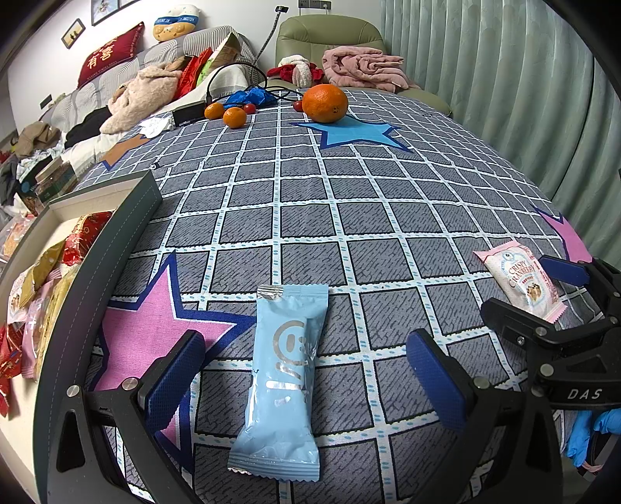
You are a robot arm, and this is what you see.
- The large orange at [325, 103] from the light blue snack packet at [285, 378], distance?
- It comes to 32.5 cm.
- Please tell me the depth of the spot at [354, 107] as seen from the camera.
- About 37.8 cm from the camera.
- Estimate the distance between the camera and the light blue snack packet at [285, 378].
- It's 8.7 cm away.
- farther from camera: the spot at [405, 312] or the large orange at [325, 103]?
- The large orange at [325, 103] sits farther back.
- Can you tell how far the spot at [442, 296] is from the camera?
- I'd estimate 12.6 cm.
